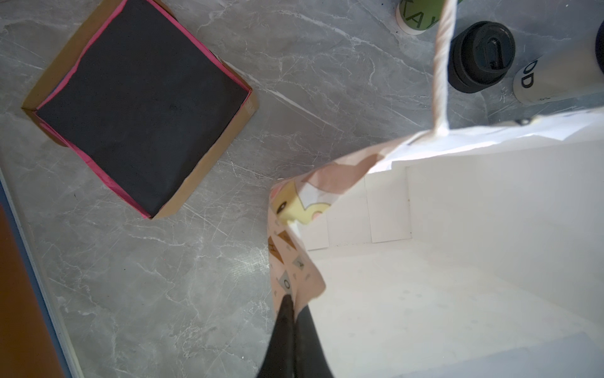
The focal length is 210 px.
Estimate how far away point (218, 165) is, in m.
0.326
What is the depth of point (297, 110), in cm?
33.1
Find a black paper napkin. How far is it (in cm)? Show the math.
Location: (141, 105)
Edges: (94, 161), (195, 46)
Apparent size = sqrt((195 - 94)**2 + (161 - 46)**2) = 153 px
True size ~ 19.3 cm
Depth = focal length * true size / apparent size = 210 * 19.3 / 153 = 26.5 cm
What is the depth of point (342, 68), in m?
0.334
